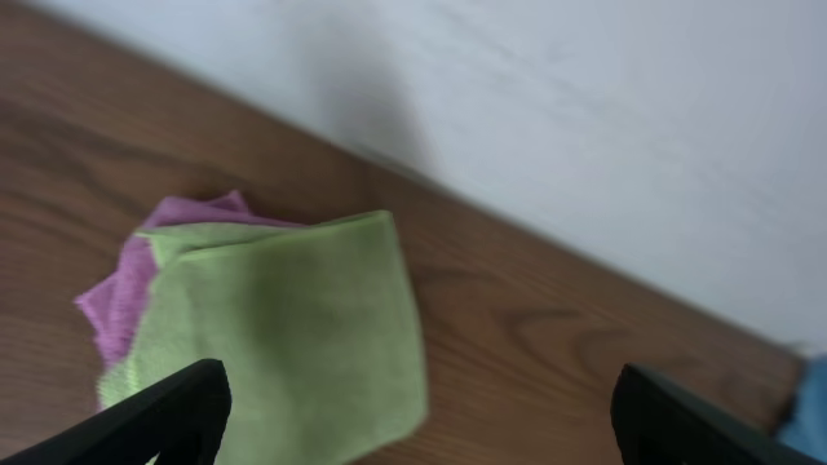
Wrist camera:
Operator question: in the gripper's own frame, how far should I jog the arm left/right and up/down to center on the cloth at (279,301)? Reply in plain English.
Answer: The alignment correction needed for the cloth at (279,301) in the tool frame is 7.4 cm to the left and 6.1 cm down.
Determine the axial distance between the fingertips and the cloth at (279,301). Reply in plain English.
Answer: Along the tool axis, the cloth at (279,301) sits beyond the tool tip by 11.7 cm.
